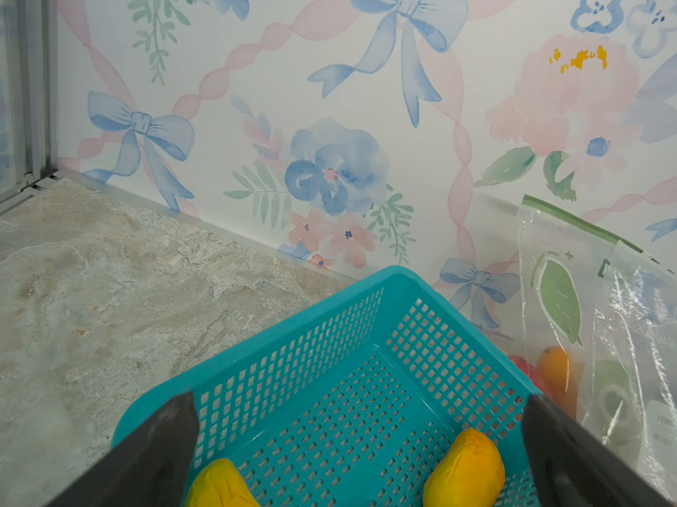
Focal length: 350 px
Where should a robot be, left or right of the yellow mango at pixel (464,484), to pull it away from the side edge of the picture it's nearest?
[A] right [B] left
B
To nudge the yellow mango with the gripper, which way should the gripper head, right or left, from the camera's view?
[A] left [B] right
B
